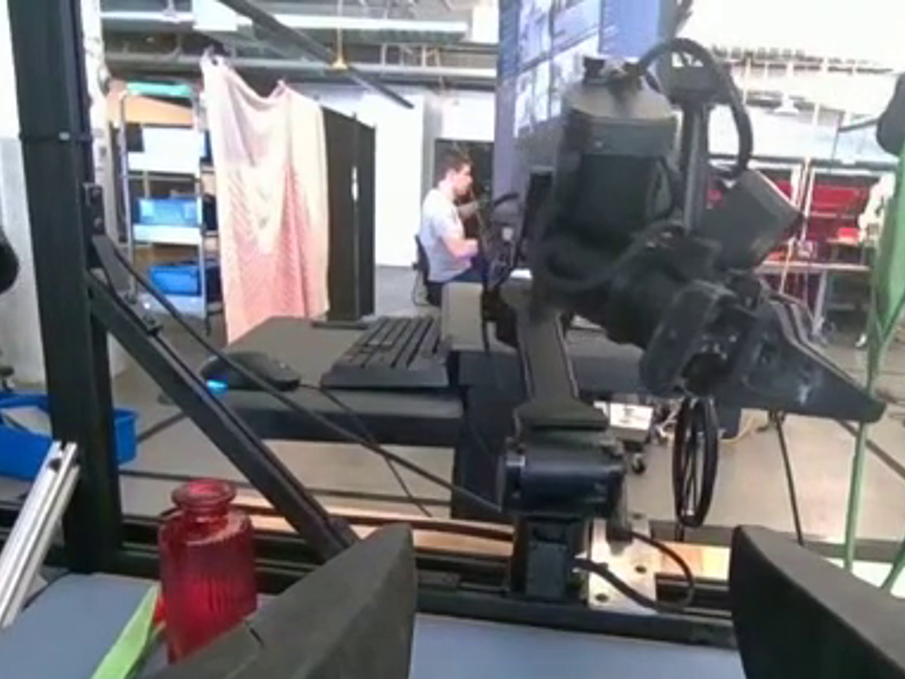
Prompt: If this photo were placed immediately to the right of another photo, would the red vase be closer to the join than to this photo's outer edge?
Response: yes

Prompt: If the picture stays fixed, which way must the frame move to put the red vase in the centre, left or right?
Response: left

